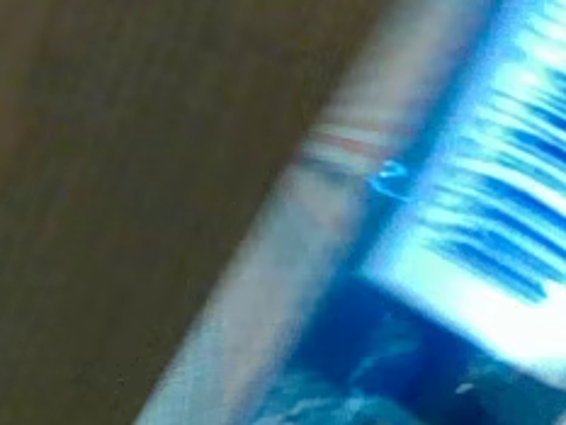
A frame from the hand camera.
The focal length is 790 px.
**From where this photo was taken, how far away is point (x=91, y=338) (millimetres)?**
The camera sees point (x=91, y=338) at a depth of 162 mm.

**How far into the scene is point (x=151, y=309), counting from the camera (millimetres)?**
The depth of point (x=151, y=309) is 162 mm.

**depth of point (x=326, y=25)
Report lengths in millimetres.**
The distance between the lens and point (x=326, y=25) is 157 mm.

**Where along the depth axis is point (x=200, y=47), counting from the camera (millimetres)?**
The camera's distance to point (x=200, y=47) comes out to 157 mm.

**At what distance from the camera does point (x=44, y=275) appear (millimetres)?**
The camera's distance to point (x=44, y=275) comes out to 161 mm.

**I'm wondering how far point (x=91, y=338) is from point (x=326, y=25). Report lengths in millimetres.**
Point (x=326, y=25) and point (x=91, y=338) sit about 80 mm from each other.

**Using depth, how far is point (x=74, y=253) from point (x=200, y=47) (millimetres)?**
A string stretched from point (x=74, y=253) to point (x=200, y=47) would measure 49 mm.

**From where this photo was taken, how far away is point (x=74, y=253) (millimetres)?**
The z-distance from the camera to point (x=74, y=253) is 161 mm.

